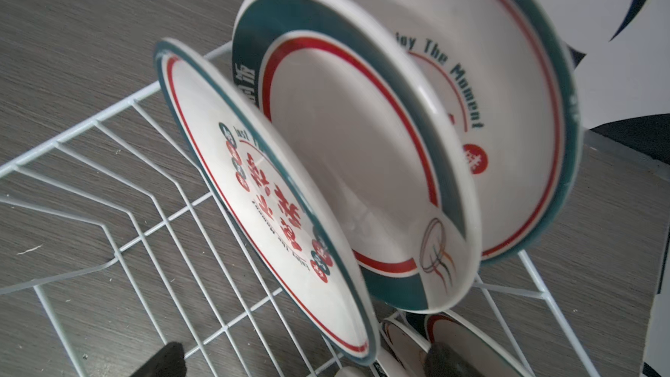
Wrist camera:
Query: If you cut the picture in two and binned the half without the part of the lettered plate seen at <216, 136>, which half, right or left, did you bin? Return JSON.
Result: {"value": "right"}
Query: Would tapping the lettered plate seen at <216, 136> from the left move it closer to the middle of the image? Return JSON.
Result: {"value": "yes"}
